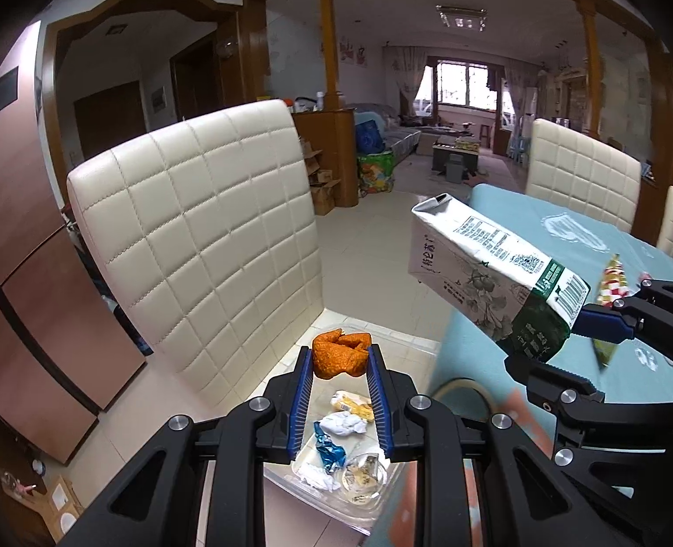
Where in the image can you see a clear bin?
(334, 503)

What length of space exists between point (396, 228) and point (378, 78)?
424.0 cm

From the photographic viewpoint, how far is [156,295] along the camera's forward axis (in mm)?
286

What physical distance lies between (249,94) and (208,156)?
7.563 ft

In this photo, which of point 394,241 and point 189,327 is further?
point 394,241

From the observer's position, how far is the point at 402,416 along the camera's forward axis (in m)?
0.072

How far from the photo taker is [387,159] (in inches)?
97.81

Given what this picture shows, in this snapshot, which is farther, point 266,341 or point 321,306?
point 321,306

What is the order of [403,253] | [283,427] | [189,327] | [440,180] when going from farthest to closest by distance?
[440,180] → [403,253] → [189,327] → [283,427]

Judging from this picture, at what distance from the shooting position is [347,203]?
2333 millimetres

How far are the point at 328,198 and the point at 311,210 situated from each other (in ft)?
5.850

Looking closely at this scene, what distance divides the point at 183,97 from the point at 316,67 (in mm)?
1826

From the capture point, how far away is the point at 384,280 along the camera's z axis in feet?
4.942

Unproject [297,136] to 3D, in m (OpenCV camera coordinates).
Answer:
(-0.073, -0.252, 0.447)

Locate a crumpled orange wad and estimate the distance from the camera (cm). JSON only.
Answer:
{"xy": [340, 352], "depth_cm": 11.5}

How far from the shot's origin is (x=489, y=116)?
4.291 metres

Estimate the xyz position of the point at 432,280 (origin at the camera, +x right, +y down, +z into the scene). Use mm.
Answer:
(57, 4, 153)

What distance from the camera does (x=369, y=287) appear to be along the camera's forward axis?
1.468 metres

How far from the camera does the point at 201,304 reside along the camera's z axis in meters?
0.360
